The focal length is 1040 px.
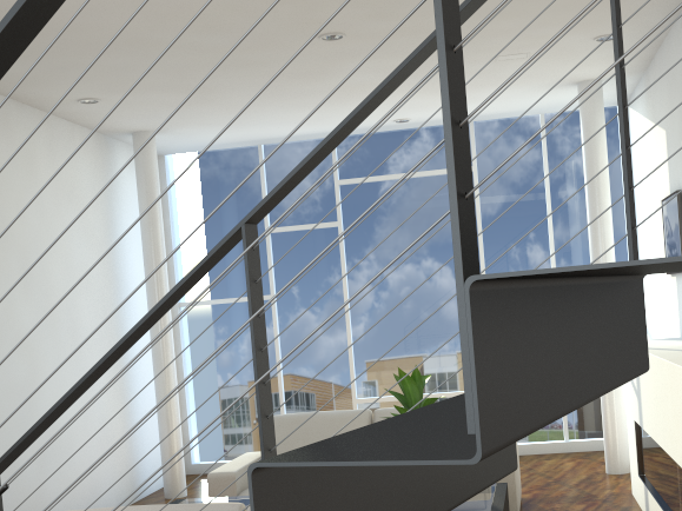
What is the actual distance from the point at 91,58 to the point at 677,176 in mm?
2957

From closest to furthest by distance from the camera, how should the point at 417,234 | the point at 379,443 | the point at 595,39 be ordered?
the point at 379,443 < the point at 595,39 < the point at 417,234

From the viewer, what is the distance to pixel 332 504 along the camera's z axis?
1188 mm

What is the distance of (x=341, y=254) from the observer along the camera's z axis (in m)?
7.67

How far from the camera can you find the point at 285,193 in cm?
205

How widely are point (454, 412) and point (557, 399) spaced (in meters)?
0.19

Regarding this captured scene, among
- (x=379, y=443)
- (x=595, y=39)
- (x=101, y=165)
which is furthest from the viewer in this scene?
(x=101, y=165)

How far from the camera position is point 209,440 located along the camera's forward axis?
7809 millimetres

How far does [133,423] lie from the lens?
270 inches

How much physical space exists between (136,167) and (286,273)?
1456 millimetres

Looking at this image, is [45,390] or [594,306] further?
[45,390]

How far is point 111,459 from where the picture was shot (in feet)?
21.1

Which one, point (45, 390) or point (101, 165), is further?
point (101, 165)

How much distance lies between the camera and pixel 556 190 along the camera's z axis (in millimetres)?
7464

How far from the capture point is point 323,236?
25.3 ft

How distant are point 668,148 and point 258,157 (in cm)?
323

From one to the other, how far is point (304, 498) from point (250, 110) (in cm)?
549

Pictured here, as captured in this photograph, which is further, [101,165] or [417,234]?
[417,234]

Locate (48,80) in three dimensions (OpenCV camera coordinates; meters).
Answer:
(-1.46, -0.87, 5.32)

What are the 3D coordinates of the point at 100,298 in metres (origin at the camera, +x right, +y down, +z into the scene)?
(-1.50, 0.27, 6.54)

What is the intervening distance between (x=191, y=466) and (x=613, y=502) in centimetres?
346

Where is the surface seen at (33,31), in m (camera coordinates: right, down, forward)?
(-0.35, -0.25, 1.21)

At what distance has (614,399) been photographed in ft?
20.7
